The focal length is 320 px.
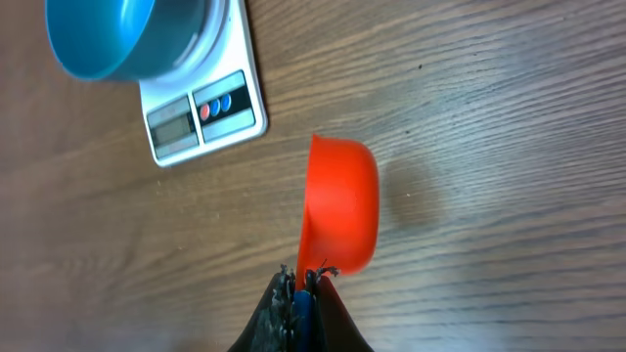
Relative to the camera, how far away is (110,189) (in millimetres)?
420

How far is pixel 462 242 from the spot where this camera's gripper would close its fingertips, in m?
0.174

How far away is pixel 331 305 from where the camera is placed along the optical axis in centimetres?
7.2

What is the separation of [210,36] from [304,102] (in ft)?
0.359

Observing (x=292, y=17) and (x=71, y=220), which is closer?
(x=292, y=17)

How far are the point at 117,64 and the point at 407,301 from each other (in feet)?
0.965

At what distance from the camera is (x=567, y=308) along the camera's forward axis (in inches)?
7.89

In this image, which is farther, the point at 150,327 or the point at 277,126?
the point at 150,327

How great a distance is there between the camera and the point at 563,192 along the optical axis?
0.203m

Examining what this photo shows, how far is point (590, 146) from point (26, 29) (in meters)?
0.780

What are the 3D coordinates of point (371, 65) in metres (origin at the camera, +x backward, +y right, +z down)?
(-0.263, 0.050, -0.091)

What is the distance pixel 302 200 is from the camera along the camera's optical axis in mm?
288

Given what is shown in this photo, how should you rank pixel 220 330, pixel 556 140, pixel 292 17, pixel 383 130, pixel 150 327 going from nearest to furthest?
pixel 556 140
pixel 383 130
pixel 292 17
pixel 220 330
pixel 150 327

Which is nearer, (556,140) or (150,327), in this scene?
(556,140)

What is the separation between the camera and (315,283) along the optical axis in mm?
84

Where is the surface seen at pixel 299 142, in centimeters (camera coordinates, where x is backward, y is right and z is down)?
(-29.1, -1.0, -2.9)

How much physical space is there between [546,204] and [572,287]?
0.054 m

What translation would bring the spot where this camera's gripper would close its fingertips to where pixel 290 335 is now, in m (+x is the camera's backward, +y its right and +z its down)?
(0.033, -0.004, -0.003)

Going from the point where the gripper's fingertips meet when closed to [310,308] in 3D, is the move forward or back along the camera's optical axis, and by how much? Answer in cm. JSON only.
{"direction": "back", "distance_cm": 2.1}

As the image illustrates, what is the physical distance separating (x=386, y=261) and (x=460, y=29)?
18.4 cm

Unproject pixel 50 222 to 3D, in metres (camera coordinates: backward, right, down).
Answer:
(-0.488, -0.403, 0.074)

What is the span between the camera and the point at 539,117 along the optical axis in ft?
0.688

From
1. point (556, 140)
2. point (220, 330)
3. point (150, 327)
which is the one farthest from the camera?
point (150, 327)

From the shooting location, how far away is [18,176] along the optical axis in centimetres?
53.9

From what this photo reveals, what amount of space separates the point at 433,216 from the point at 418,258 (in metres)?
0.035

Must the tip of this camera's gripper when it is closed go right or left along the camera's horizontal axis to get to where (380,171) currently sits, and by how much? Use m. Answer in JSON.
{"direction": "right", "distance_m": 0.057}

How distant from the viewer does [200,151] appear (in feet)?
1.080
